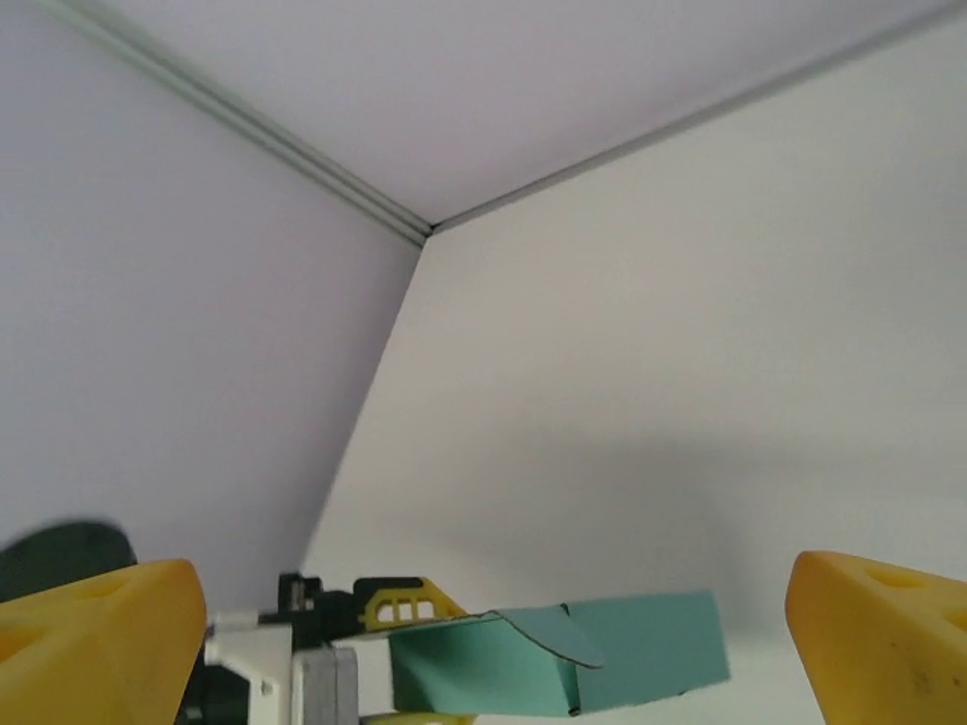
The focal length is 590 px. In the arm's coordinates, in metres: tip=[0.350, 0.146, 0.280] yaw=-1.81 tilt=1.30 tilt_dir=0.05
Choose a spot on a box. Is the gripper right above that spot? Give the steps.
Box: pixel (620, 665)
Spot straight below the gripper: below the picture
Gap right in the picture ≈ -0.083 m
Gap up in the picture ≈ 0.028 m
Picture right, in the arm's axes = (cos(yaw), sin(yaw)) = (cos(-1.81), sin(-1.81)) = (-0.237, -0.972)
Picture up, in the arm's axes = (-sin(yaw), cos(yaw)) = (0.972, -0.237)
Move = gap right × picture right + gap up × picture up = -0.083 × (-0.237, -0.972) + 0.028 × (0.972, -0.237) = (0.047, 0.074) m
New position = tip + move = (0.350, 0.146) + (0.047, 0.074) = (0.397, 0.220) m
Length of the move = √(0.047² + 0.074²) = 0.088 m
Lined up (within 0.02 m)? 0.088 ≥ 0.02, so no
